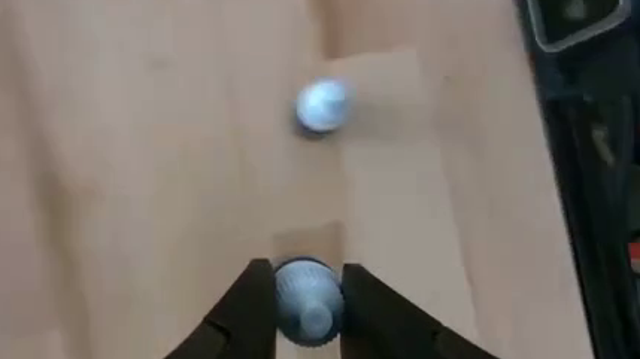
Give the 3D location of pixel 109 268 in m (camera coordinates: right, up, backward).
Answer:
(-0.088, -0.037, -0.193)

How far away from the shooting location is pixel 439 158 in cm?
22.0

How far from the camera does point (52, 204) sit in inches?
7.53

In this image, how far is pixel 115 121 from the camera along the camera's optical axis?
7.80 inches

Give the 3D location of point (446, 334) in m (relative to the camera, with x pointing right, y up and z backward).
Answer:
(0.019, -0.024, -0.074)

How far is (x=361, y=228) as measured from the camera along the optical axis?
212 millimetres

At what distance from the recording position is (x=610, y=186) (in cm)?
22.7

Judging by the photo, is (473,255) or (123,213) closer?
(123,213)

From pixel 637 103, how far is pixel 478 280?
0.306 feet

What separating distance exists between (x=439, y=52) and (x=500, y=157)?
5.4 centimetres

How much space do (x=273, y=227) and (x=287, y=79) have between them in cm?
6.4

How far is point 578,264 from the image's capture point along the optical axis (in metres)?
0.227

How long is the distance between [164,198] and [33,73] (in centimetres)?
7.6

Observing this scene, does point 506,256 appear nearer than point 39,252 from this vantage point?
No

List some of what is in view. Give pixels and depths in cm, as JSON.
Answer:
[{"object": "small white-capped bottle", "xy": [306, 298], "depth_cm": 9.1}]

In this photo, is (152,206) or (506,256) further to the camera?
(506,256)

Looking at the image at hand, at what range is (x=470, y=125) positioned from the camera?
8.78 inches

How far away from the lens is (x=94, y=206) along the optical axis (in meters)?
0.194
